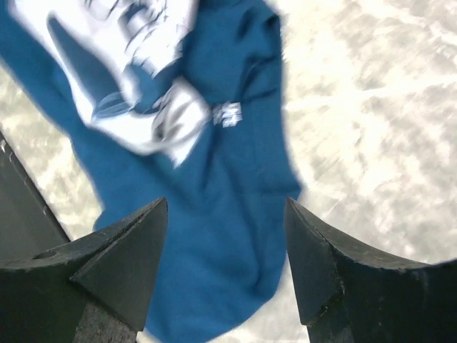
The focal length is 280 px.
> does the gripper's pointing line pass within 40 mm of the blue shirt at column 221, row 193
No.
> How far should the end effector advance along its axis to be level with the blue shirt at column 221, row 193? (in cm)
The blue shirt at column 221, row 193: 6.5 cm.
